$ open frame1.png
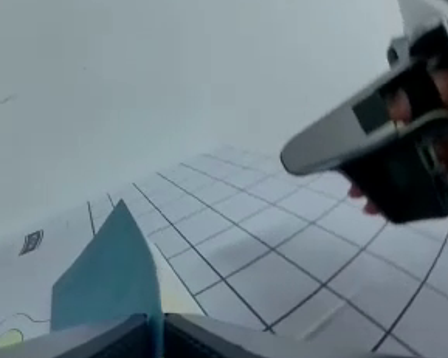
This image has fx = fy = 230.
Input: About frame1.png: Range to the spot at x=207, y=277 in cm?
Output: 22.8 cm
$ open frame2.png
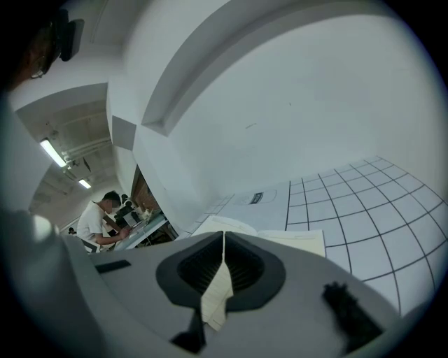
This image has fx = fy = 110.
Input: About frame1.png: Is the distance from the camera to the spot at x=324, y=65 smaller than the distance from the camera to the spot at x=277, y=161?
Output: No
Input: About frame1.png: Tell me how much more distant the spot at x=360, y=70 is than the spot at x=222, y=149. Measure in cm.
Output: 40.7 cm
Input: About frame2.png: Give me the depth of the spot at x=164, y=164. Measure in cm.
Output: 66.6 cm
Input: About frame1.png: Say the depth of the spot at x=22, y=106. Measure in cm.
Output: 35.7 cm
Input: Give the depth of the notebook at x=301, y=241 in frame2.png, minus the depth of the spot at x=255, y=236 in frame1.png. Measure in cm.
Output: -12.6 cm
